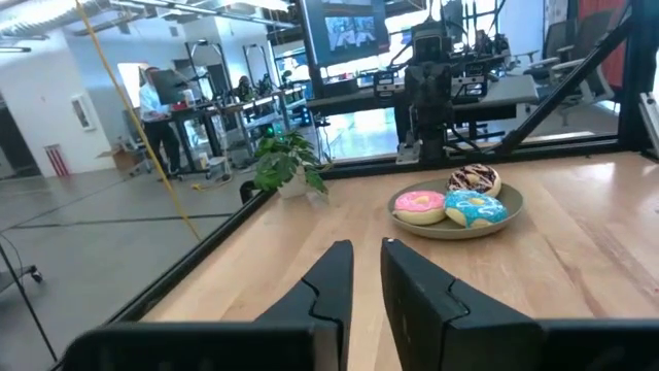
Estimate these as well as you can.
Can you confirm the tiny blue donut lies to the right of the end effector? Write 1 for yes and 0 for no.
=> 1
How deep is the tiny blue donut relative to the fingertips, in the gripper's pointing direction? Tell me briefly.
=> 0.315 meters.
